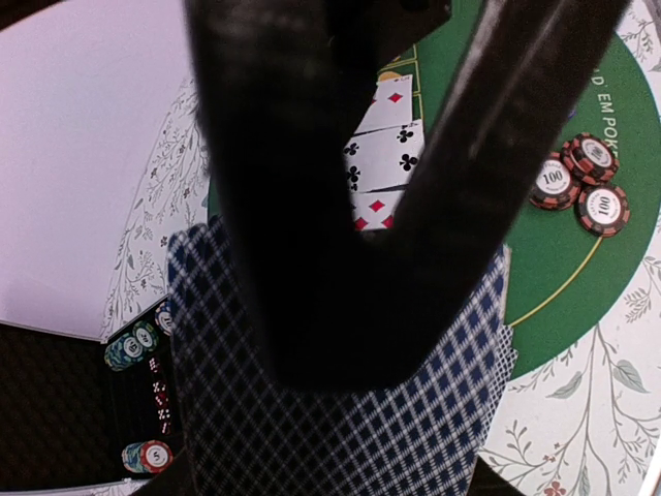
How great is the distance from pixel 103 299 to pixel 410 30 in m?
0.601

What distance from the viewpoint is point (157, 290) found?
1.417ft

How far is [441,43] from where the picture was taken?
30.2cm

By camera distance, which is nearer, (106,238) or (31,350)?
(31,350)

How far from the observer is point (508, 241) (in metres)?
0.231

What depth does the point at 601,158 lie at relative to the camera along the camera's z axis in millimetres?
191

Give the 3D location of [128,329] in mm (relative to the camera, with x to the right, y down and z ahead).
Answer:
(-259, 112, 399)

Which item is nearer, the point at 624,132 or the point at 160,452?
the point at 624,132

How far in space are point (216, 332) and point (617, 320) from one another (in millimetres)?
247

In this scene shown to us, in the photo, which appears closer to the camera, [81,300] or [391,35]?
[391,35]

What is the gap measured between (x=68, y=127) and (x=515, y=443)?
0.651m

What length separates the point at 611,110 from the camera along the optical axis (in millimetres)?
204

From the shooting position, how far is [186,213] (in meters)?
0.437

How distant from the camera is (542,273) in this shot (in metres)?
0.212

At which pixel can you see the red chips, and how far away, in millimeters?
[602,209], 192 millimeters

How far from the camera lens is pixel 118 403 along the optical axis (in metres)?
0.377

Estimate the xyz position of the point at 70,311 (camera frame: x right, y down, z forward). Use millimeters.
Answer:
(-413, 110, 456)

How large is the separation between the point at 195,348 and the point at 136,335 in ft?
1.342
